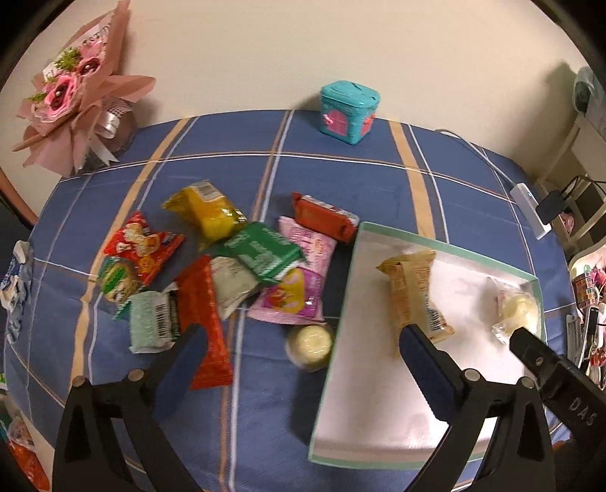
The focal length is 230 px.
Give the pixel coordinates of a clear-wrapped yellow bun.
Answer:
(517, 309)

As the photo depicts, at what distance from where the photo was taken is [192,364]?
8.3cm

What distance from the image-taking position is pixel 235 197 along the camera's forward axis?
0.919ft

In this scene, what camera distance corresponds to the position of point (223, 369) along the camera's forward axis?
167mm

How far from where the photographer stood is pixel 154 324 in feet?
0.605

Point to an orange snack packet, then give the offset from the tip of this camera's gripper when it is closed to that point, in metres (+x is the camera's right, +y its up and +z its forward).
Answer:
(415, 295), offset (0.099, 0.004, 0.053)

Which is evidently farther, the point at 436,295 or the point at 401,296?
the point at 436,295

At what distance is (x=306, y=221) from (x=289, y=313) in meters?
0.093

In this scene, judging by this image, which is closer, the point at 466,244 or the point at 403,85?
the point at 466,244

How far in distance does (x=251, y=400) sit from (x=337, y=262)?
162mm

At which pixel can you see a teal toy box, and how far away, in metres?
(349, 110), 0.280 metres

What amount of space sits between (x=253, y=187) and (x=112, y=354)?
277mm

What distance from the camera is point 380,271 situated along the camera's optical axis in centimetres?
23.5

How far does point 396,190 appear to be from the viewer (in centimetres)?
29.0

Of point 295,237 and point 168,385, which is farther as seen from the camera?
point 295,237

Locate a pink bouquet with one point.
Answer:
[72, 106]

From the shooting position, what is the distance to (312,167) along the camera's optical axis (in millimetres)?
305

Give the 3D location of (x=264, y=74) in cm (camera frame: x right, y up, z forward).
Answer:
(-6.9, 34.2, 32.4)

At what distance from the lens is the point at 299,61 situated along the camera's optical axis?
11.86 inches

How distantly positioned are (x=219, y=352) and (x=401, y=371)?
16.8 cm

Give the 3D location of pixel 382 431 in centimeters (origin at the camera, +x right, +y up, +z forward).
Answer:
(7.6, -16.0, 16.4)

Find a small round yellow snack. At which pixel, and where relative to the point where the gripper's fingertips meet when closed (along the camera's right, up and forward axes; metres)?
[310,345], offset (0.007, -0.032, 0.044)
